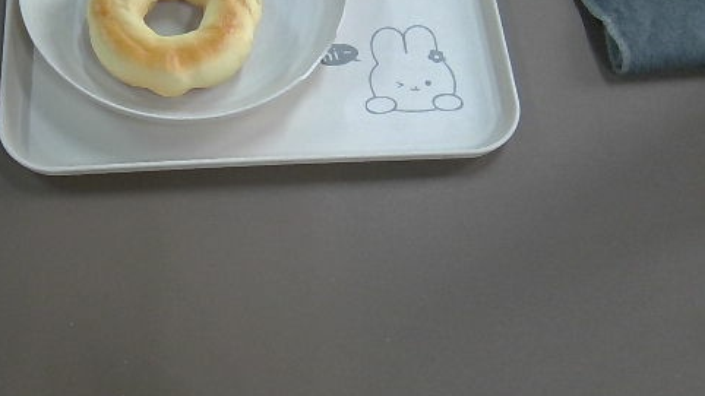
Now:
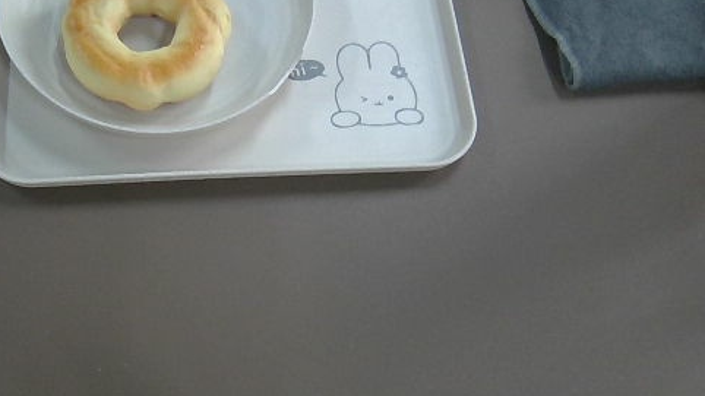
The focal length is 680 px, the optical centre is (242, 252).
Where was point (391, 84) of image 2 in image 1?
[428, 68]
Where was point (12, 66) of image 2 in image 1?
[36, 52]
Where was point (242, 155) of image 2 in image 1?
[272, 142]
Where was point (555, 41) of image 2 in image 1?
[601, 24]
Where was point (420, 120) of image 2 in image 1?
[459, 106]
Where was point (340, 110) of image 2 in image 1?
[374, 95]
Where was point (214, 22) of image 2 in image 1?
[243, 5]
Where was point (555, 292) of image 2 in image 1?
[604, 286]
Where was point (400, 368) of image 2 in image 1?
[439, 366]
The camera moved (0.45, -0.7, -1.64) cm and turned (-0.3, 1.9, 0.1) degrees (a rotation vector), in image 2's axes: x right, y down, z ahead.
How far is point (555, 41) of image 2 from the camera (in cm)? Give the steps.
In image 1: (601, 24)
Lens distortion: small
With the camera's turn undone = (601, 24) rotated by (0.3, -1.9, -0.1) degrees = (573, 23)
Disparity in x = 573 - 555 = 18 px
Pixels from centre = 573 - 242 = 331 px
Depth = (focal length * move right - pixels from centre * move ahead) / disparity = (680 * 0.45 - 331 * (-1.64)) / 18 = (306 - (-542.84)) / 18 = 848.84 / 18 = 47.2 cm
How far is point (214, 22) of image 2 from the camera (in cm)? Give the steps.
In image 1: (243, 5)
Lens distortion: small
With the camera's turn undone = (243, 5) rotated by (0.3, -1.9, -0.1) degrees = (220, 1)
Disparity in y = 1 - 22 = -21 px
Pixels from centre = 1 - 252 = -251 px
Depth = (focal length * move down - pixels from centre * move ahead) / disparity = (680 * (-0.7) - (-251) * (-1.64)) / (-21) = (-476 - 411.64) / (-21) = -887.64 / (-21) = 42.3 cm
